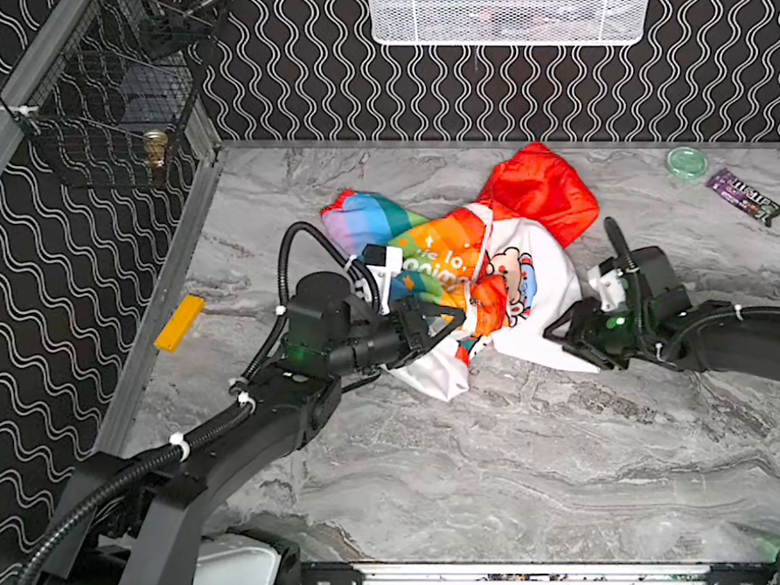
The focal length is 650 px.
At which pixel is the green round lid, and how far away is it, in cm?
(685, 162), 118.7 cm
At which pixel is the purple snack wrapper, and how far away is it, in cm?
(725, 184), 114.8 cm
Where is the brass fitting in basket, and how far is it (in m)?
(155, 142), 0.819 m
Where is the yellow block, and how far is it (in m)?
(184, 319), 0.987 m
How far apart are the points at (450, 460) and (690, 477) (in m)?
0.31
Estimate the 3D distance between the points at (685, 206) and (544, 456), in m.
0.50
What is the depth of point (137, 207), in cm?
102.6
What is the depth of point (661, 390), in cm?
92.3
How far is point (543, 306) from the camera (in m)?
0.97
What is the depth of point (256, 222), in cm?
112.0
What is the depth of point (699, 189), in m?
1.16
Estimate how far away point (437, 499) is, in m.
0.83
